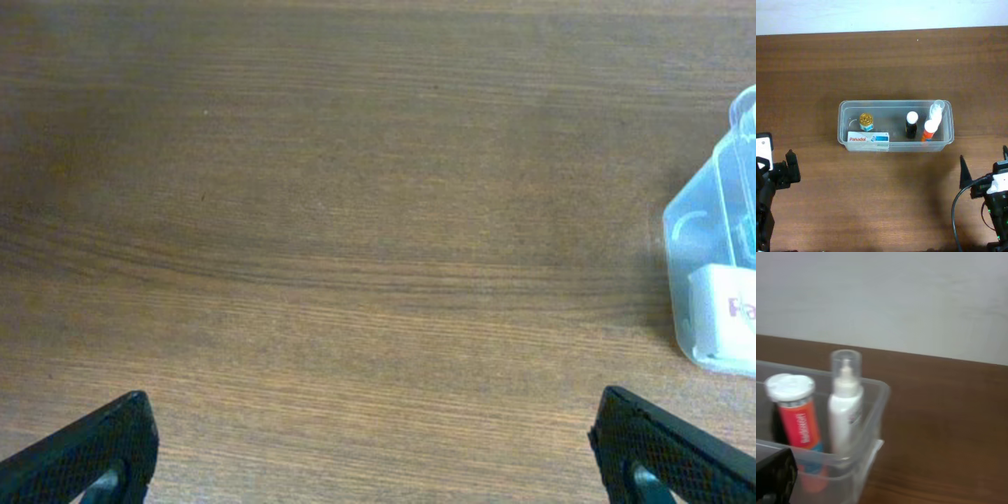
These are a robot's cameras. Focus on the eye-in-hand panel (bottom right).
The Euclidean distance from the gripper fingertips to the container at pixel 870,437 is 141 mm.
